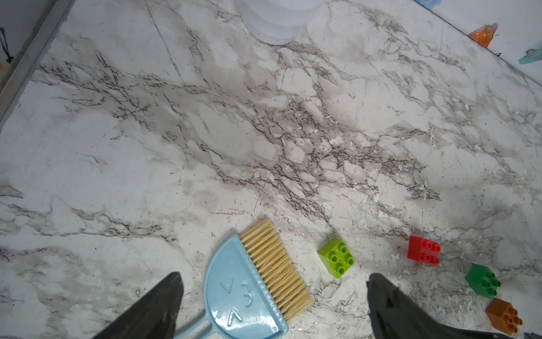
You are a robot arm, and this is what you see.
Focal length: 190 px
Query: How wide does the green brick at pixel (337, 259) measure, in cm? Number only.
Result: 3.4
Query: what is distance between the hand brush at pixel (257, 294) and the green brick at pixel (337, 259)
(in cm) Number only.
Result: 10.2
